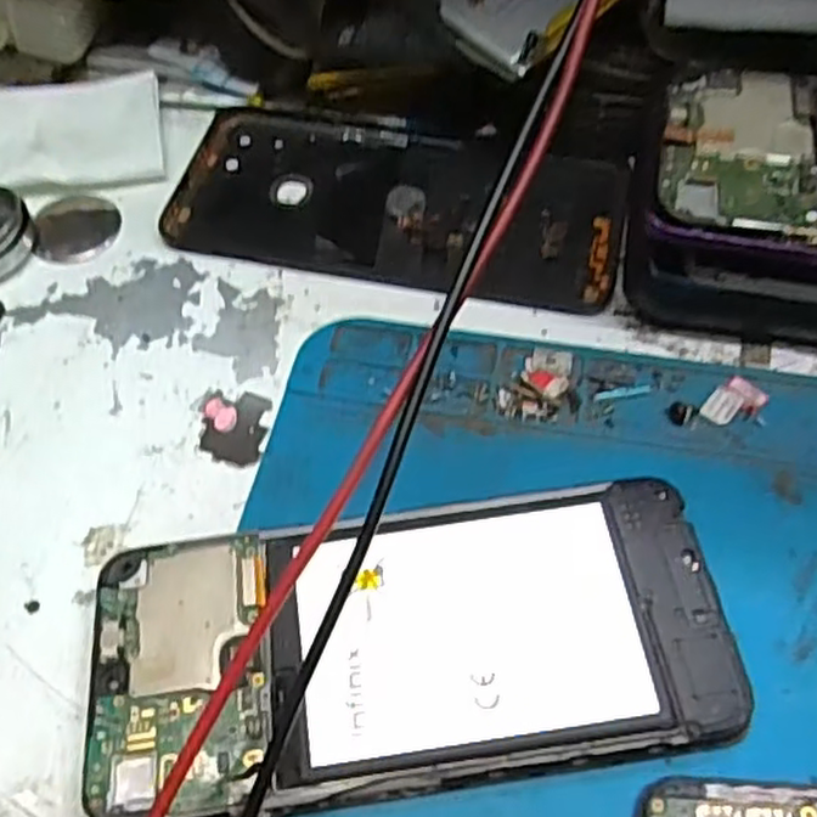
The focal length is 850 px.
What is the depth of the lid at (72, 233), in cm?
31.3
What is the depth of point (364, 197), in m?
0.309
